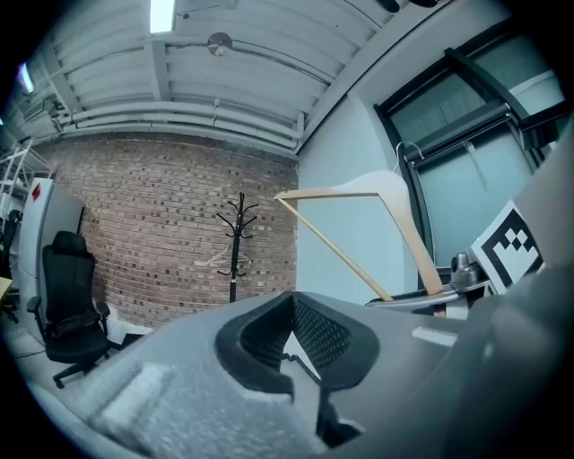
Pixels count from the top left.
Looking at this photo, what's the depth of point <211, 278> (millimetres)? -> 1097 millimetres
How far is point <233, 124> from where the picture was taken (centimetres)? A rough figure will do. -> 115 centimetres
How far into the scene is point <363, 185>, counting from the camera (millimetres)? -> 186 millimetres
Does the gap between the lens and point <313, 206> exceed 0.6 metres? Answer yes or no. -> yes
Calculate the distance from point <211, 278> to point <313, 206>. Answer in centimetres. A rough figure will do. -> 119 centimetres
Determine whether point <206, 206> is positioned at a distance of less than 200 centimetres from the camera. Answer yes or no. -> yes
